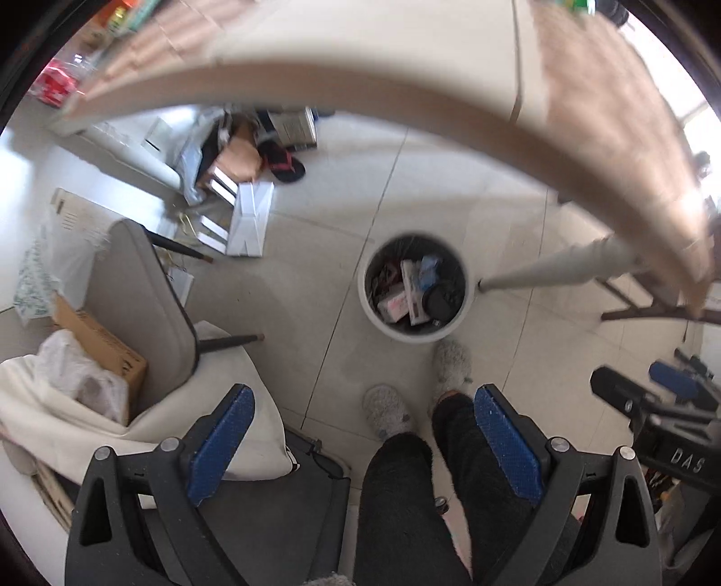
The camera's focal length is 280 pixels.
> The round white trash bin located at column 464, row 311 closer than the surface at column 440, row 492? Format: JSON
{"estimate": true}
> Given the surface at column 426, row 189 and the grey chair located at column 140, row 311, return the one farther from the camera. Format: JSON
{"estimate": "surface at column 426, row 189"}
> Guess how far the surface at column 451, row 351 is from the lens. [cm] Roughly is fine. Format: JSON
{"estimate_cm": 77}
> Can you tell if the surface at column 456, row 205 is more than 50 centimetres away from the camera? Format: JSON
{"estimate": true}
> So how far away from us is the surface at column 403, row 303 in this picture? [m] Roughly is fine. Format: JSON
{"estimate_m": 0.61}
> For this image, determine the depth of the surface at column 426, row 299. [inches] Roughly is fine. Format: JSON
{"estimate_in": 23}
